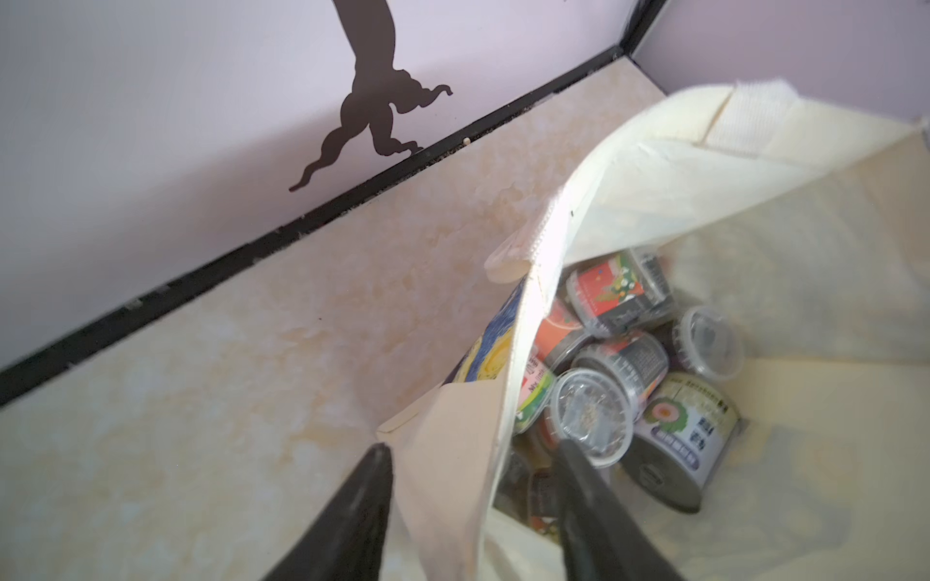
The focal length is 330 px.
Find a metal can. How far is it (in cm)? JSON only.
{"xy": [689, 422], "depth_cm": 27.4}
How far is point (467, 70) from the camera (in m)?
0.464
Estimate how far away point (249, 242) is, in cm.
39.4
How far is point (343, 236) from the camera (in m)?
0.406
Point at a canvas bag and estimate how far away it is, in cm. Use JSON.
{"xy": [776, 188], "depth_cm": 22.6}
